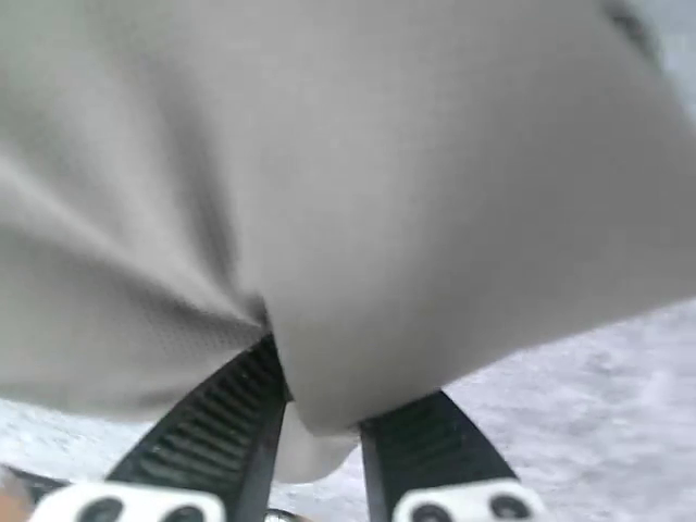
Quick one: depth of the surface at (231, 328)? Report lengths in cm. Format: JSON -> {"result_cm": 13.8}
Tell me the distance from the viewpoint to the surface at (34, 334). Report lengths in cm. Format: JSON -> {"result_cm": 13.9}
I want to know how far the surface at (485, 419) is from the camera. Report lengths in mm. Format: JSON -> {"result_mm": 164}
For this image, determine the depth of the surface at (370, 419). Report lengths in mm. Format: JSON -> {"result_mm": 101}
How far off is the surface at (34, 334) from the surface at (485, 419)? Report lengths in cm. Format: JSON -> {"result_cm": 14.0}
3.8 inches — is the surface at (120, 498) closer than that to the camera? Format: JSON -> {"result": true}
